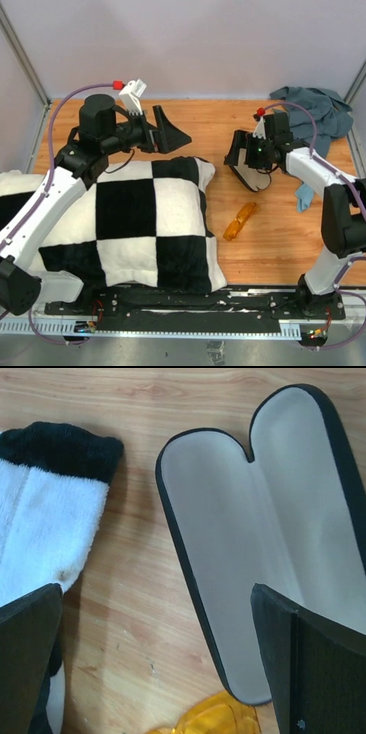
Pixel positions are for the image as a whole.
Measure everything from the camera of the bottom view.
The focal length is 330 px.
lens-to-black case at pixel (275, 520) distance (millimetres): 202
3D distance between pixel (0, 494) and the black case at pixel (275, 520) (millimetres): 167
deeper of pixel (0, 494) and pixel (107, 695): pixel (107, 695)
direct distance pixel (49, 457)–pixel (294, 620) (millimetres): 182
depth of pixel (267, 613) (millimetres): 129
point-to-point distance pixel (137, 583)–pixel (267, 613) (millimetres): 144
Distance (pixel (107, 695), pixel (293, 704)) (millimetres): 231
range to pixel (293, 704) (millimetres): 103
